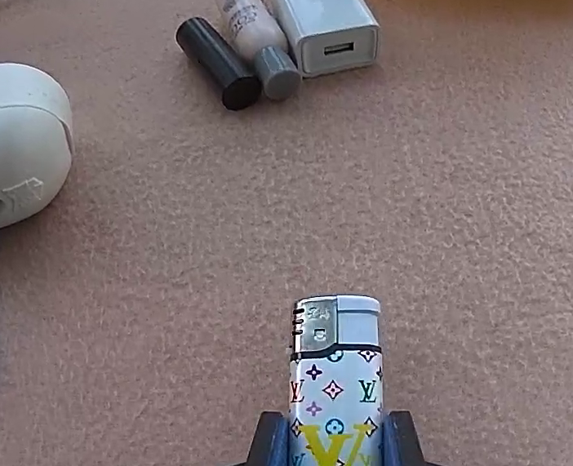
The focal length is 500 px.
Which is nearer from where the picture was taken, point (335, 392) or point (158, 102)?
point (335, 392)

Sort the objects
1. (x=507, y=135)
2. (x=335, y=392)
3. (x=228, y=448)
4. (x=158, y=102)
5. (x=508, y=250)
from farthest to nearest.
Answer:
1. (x=158, y=102)
2. (x=507, y=135)
3. (x=508, y=250)
4. (x=228, y=448)
5. (x=335, y=392)

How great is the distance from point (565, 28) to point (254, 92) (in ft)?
0.53

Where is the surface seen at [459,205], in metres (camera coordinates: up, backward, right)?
(0.010, -0.165, 0.058)

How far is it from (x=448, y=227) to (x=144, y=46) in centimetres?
16.2

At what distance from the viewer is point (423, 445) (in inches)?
5.04

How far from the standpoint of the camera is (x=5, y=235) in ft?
0.58

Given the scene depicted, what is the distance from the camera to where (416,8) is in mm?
221

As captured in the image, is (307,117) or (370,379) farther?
(307,117)

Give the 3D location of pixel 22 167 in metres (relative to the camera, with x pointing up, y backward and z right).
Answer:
(0.024, -0.151, -0.088)

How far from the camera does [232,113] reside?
7.64 inches

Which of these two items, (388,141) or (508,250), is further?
(388,141)

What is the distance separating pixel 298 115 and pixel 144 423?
12.2cm

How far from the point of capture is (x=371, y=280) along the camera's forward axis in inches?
6.07

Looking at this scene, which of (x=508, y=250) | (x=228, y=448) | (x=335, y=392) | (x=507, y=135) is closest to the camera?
(x=335, y=392)

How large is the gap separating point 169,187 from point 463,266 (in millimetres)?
105

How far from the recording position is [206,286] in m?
0.16

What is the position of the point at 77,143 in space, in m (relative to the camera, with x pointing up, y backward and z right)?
(0.039, -0.196, -0.087)

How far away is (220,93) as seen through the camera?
0.609 feet

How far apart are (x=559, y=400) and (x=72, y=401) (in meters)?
0.15

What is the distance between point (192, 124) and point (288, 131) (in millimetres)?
39

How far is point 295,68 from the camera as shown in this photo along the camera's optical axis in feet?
0.61

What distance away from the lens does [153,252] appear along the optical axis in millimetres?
167
